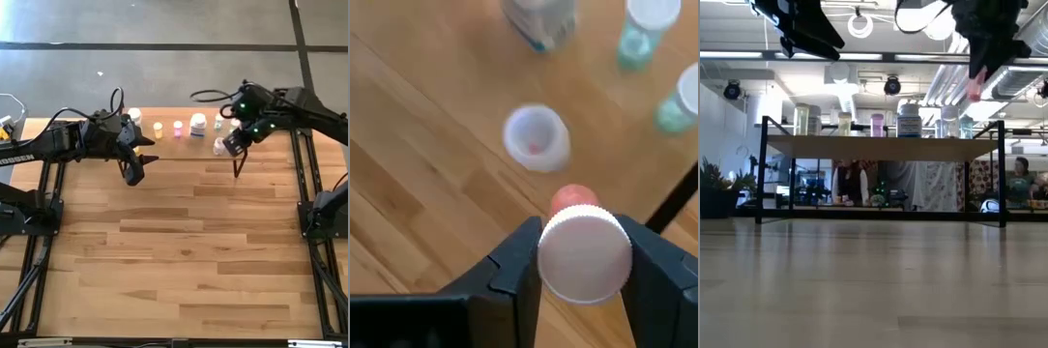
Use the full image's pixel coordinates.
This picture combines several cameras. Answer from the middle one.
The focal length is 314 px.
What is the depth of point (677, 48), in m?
0.212
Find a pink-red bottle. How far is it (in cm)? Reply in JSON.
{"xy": [582, 247], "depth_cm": 8.4}
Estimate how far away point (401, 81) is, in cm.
38.3
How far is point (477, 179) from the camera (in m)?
0.372
